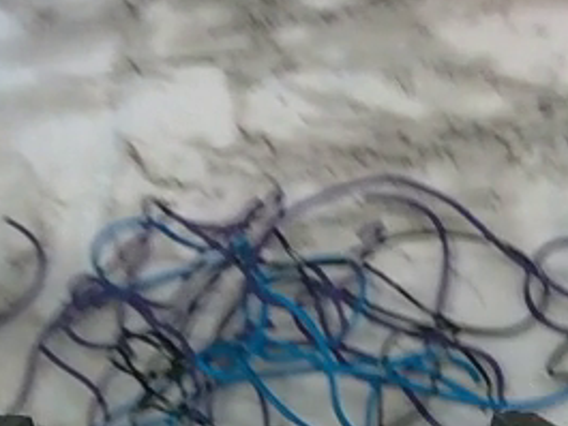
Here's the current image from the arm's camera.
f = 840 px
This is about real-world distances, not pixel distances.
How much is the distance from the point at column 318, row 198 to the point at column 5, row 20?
I'd say 13.8 centimeters.

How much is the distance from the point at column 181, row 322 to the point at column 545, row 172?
I'd say 11.8 centimeters.

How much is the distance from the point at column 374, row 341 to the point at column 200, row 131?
I'd say 8.9 centimeters.

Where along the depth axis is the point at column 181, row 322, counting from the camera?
About 26.4 centimeters from the camera.

